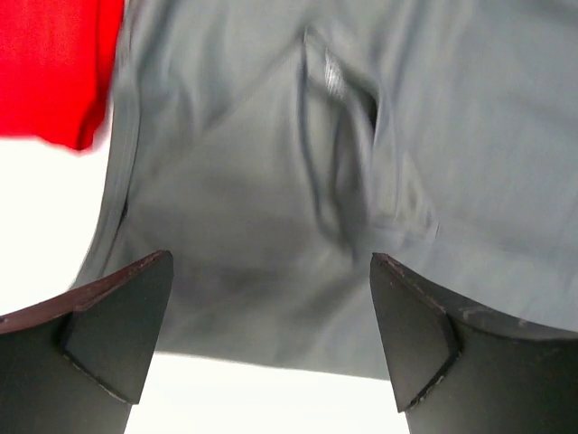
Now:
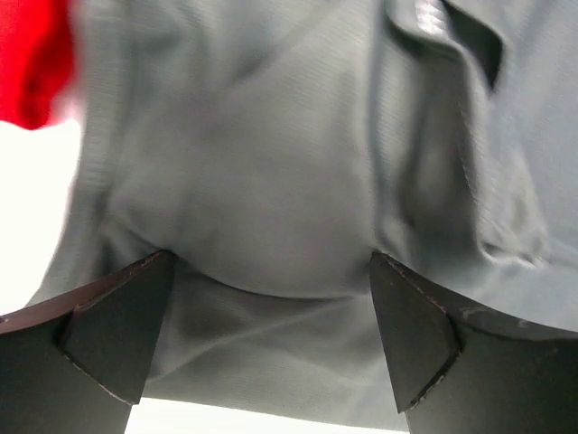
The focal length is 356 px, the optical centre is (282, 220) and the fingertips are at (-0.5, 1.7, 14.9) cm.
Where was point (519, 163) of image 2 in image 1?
[407, 162]
